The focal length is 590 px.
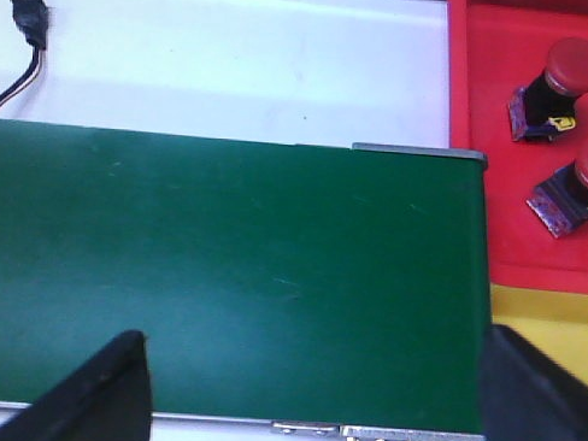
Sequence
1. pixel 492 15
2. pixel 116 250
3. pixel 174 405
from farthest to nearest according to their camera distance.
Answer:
pixel 492 15 > pixel 116 250 > pixel 174 405

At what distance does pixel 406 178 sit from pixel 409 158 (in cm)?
1.3

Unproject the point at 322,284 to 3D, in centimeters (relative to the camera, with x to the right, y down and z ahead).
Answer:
(1.5, 3.3, 30.7)

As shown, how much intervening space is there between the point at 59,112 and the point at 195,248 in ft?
0.570

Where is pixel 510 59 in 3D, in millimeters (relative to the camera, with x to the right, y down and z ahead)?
(163, -121, 443)

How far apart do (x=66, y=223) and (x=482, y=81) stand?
30.4cm

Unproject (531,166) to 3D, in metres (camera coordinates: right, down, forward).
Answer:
(0.166, -0.037, 0.411)

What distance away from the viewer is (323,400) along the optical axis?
28.8 centimetres

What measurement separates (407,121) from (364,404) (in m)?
0.214

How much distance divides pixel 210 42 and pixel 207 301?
0.221 meters

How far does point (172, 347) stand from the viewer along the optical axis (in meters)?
0.293

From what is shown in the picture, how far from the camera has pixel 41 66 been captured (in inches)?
16.72

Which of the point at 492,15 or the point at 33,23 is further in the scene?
the point at 492,15

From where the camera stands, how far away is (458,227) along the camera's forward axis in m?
0.320

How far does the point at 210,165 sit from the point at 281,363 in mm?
113

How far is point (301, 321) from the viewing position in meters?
0.300

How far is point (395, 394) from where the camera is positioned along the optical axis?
290 millimetres

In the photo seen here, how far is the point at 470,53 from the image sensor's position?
44.4 centimetres

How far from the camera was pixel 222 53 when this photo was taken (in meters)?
0.437

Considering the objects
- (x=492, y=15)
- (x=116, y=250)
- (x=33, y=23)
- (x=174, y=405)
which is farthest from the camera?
(x=492, y=15)

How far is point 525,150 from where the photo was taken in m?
0.415

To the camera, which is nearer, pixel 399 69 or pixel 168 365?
pixel 168 365
